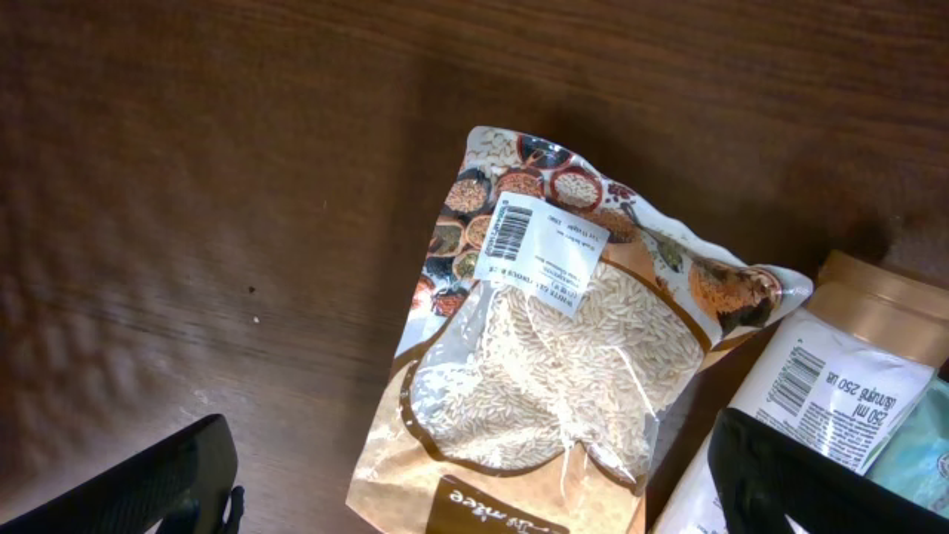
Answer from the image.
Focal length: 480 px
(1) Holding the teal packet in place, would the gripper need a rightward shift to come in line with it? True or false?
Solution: true
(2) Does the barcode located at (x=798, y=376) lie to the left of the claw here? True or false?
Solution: false
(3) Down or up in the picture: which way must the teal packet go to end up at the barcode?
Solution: up
